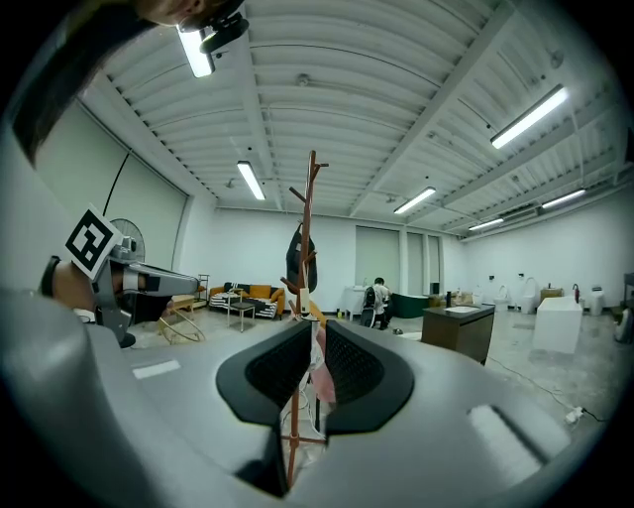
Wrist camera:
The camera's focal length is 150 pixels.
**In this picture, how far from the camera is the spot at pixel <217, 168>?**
2.33 metres

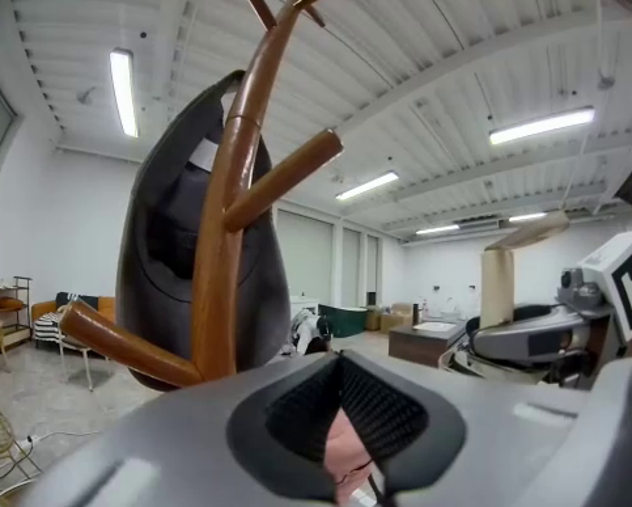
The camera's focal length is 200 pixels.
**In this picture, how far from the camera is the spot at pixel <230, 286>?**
0.13 metres

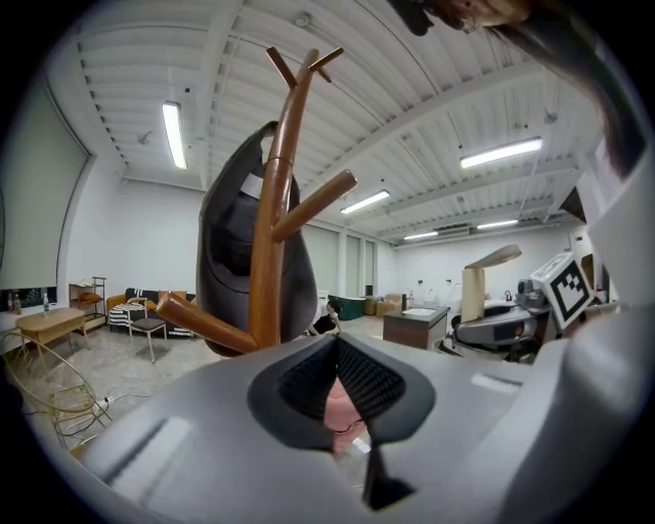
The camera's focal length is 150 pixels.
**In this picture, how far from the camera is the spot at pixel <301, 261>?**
0.20 metres

